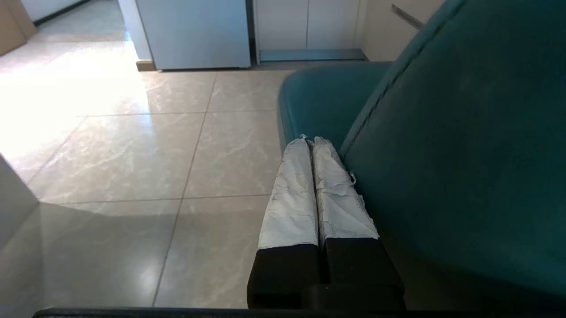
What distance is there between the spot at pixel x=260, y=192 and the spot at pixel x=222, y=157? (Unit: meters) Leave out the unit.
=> 0.273
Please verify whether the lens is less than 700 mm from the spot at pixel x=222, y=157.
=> no
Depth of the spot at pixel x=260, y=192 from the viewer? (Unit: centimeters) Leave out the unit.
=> 108.9
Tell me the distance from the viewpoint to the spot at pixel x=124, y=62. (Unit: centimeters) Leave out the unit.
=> 205.6
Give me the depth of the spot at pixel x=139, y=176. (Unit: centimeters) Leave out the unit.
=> 115.0
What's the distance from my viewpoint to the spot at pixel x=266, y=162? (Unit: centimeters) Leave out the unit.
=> 122.3
